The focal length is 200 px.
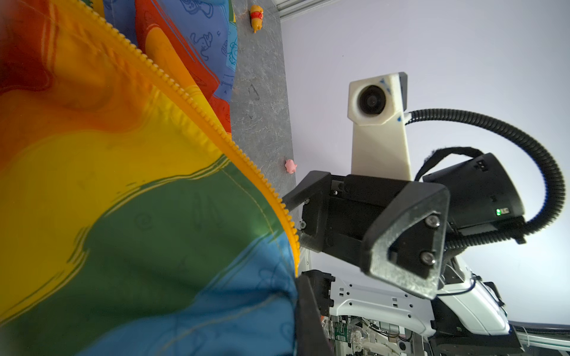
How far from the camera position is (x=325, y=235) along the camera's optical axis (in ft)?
0.524

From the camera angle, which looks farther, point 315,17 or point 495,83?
point 315,17

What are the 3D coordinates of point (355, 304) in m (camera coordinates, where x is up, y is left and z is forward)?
(-0.240, -0.134, 0.399)

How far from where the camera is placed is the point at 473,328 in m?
0.310

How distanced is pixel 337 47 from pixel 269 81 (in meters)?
0.283

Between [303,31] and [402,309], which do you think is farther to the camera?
[303,31]

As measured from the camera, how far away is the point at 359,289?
40.9 cm

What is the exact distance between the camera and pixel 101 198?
0.092 m

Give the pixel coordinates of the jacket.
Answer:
(123, 184)

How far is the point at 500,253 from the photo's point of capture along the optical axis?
0.590 meters

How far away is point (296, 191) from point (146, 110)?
0.328 ft

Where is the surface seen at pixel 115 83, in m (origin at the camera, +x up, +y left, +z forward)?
(0.044, 0.088, 0.101)

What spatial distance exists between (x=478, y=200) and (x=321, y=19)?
718mm

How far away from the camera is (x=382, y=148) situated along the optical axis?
0.138 meters

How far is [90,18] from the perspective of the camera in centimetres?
9.0

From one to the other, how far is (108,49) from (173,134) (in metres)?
0.045

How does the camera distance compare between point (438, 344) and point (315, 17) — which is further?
point (315, 17)

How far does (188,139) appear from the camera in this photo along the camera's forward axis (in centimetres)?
10.1
